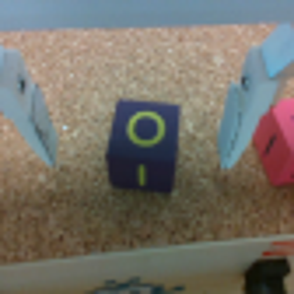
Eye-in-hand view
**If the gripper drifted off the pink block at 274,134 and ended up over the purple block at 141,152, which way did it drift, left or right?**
left

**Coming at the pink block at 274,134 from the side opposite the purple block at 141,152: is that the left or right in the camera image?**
right

